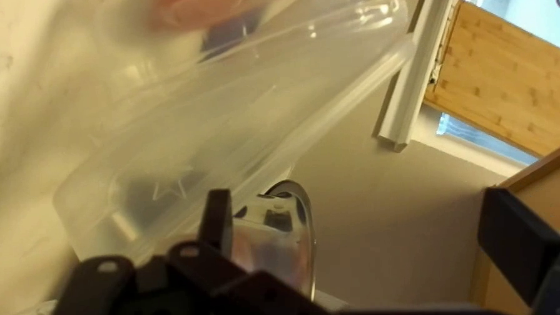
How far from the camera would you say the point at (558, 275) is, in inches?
roughly 3.9 inches
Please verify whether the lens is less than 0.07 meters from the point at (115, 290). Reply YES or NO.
NO
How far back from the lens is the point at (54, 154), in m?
roughly 0.252 meters
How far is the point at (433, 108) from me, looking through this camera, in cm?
roughly 93.7 centimeters
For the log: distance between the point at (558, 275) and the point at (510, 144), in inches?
roughly 35.4 inches
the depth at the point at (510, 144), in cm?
roughly 90.6 centimeters
